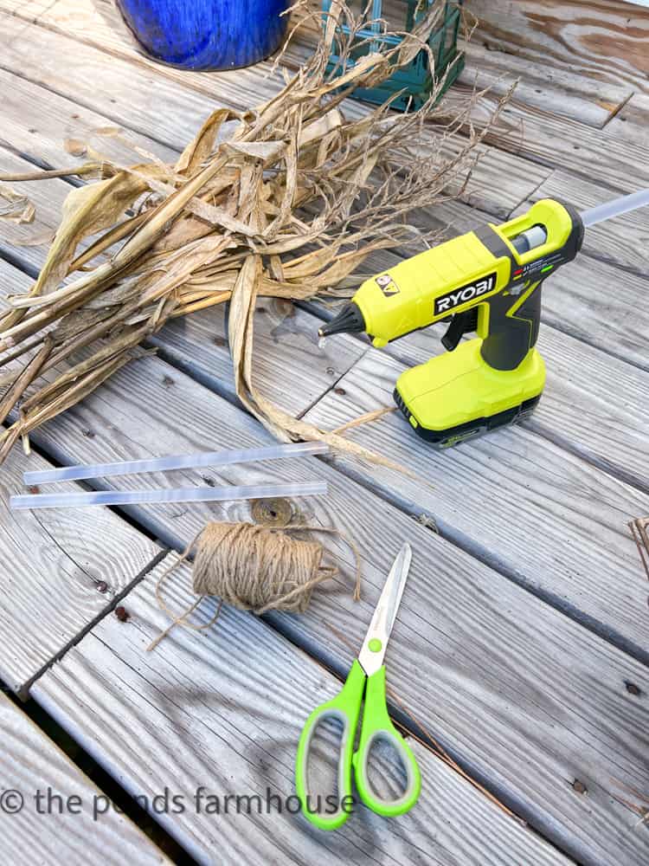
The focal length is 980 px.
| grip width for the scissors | 6.7 centimeters |
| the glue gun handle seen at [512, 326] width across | 3.9 centimeters |
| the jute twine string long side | 13.9 centimeters |
